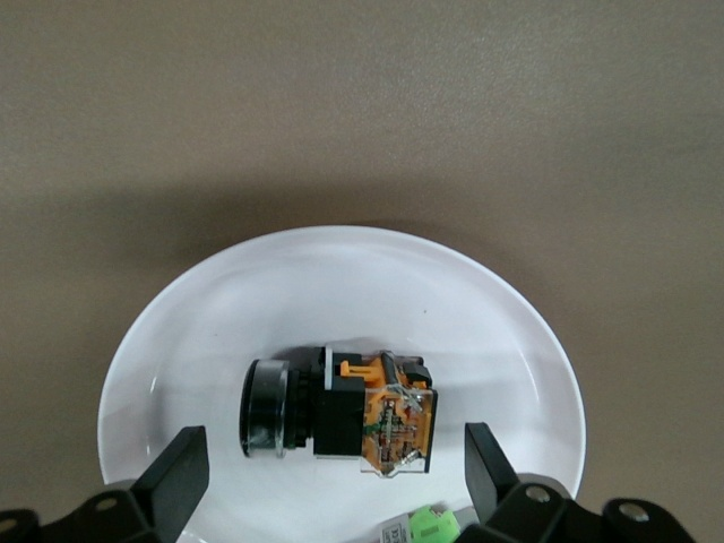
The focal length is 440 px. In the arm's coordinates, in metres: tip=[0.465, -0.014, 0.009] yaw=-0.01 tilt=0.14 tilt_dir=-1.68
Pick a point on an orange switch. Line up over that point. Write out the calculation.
Orange switch: pixel (339, 408)
Where the gripper would land: (335, 432)
Gap right in the image ≈ 0.003 m
Gap up in the image ≈ 0.017 m
Image right, in the arm's axes = (cos(yaw), sin(yaw)) = (cos(-0.01), sin(-0.01)) = (1.000, -0.010)
Image up, in the arm's axes = (-sin(yaw), cos(yaw)) = (0.010, 1.000)
Move = gap right × image right + gap up × image up = 0.003 × (1.000, -0.010) + 0.017 × (0.010, 1.000) = (0.003, 0.017) m
New position = tip + move = (0.465, -0.014) + (0.003, 0.017) = (0.468, 0.003) m
Distance to move = √(0.003² + 0.017²) = 0.017 m
Lined up before moving (within 0.02 m)? 0.017 < 0.02, so yes
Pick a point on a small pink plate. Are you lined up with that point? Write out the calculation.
Small pink plate: pixel (339, 277)
Where the gripper would land: (335, 432)
Gap right in the image ≈ 0.002 m
Gap up in the image ≈ 0.056 m
Image right, in the arm's axes = (cos(yaw), sin(yaw)) = (cos(-0.01), sin(-0.01)) = (1.000, -0.010)
Image up, in the arm's axes = (-sin(yaw), cos(yaw)) = (0.010, 1.000)
Move = gap right × image right + gap up × image up = 0.002 × (1.000, -0.010) + 0.056 × (0.010, 1.000) = (0.003, 0.056) m
New position = tip + move = (0.465, -0.014) + (0.003, 0.056) = (0.468, 0.042) m
Distance to move = √(0.003² + 0.056²) = 0.056 m
Lined up (within 0.02 m)? 0.056 ≥ 0.02, so no
